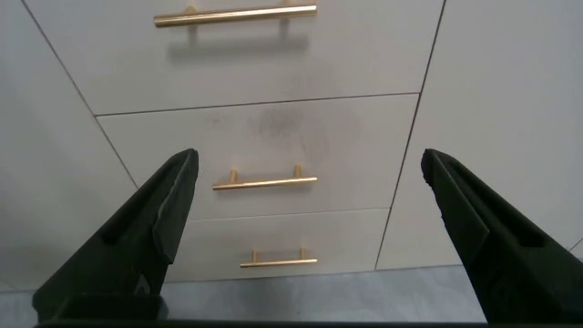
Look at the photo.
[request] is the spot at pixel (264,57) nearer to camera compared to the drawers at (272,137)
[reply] yes
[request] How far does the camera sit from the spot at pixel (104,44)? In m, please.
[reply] 0.290 m
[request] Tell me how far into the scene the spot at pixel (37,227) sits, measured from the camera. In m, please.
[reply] 0.515 m
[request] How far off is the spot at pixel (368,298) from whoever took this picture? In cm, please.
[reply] 70.5 cm
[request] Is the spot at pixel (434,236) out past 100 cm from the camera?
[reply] no
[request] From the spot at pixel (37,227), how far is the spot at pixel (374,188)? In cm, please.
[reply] 58.2 cm
